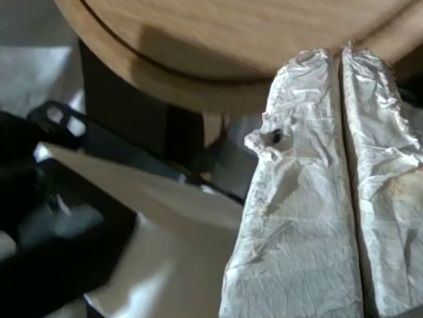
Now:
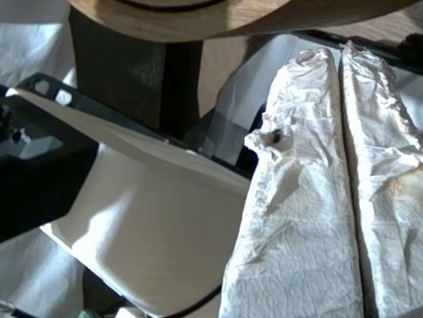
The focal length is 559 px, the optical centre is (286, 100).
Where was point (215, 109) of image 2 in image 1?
[225, 135]
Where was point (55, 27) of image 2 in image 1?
[65, 50]
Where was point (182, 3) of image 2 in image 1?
[224, 76]
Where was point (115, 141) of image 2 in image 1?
[150, 207]
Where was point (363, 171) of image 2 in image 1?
on the gripper
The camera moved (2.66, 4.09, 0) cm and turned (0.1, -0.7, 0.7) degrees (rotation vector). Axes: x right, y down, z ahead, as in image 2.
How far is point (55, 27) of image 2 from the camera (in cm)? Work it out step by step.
Match in image 1: (65, 50)
Lens distortion: small
Without the rotation = (65, 50) rotated by (-0.1, 0.7, -0.7) degrees = (72, 54)
Parallax in y = 54 - 27 = 27 px
Pixels from centre = 54 - 100 = -46 px
Depth = (focal length * move down - pixels from centre * move ahead) / parallax = (559 * 4.09 - (-46) * 0) / 27 = (2286.31 - 0) / 27 = 2286.31 / 27 = 84.7 cm
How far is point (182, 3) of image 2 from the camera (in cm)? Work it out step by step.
Match in image 1: (224, 76)
Lens distortion: small
Without the rotation = (224, 76) rotated by (-0.1, 0.7, -0.7) degrees = (231, 78)
Parallax in y = 78 - 3 = 75 px
Pixels from centre = 78 - 100 = -22 px
Depth = (focal length * move down - pixels from centre * move ahead) / parallax = (559 * 4.09 - (-22) * 0) / 75 = (2286.31 - 0) / 75 = 2286.31 / 75 = 30.5 cm
